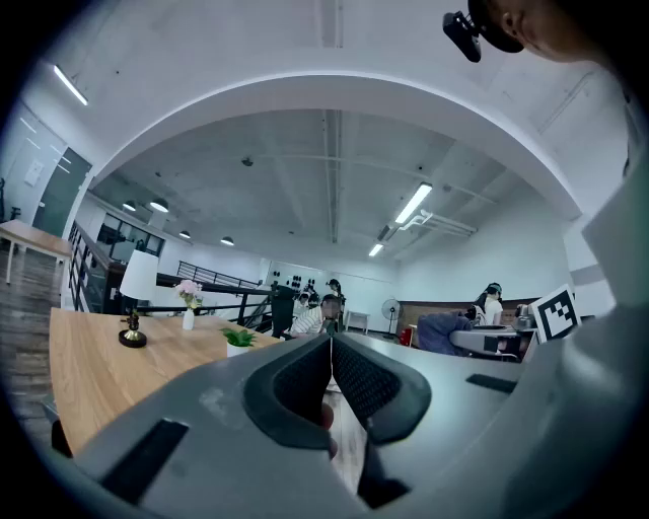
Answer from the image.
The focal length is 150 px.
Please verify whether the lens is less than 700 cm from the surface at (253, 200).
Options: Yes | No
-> Yes
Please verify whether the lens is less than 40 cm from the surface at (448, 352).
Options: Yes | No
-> Yes
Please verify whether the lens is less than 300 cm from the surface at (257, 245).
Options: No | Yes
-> No
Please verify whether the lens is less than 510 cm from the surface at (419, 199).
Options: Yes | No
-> Yes
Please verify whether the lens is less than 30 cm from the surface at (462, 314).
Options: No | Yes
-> Yes
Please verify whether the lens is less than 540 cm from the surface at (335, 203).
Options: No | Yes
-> Yes
